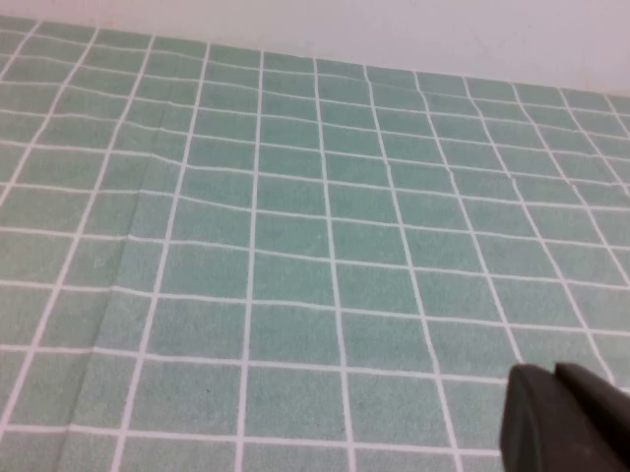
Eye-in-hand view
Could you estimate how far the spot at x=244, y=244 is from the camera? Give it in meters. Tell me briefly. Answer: The spot at x=244, y=244 appears at a camera distance of 0.341 m.
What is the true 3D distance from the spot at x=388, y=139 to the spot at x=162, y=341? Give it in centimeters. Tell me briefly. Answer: The distance from the spot at x=388, y=139 to the spot at x=162, y=341 is 26.1 cm.
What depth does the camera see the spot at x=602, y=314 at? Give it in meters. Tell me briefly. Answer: Along the camera's viewing axis, the spot at x=602, y=314 is 0.351 m out.
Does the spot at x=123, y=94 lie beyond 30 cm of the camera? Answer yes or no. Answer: Yes
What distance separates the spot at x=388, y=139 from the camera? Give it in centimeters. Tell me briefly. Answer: From the lens, the spot at x=388, y=139 is about 46.5 cm away.
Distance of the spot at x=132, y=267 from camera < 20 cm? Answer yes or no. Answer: No
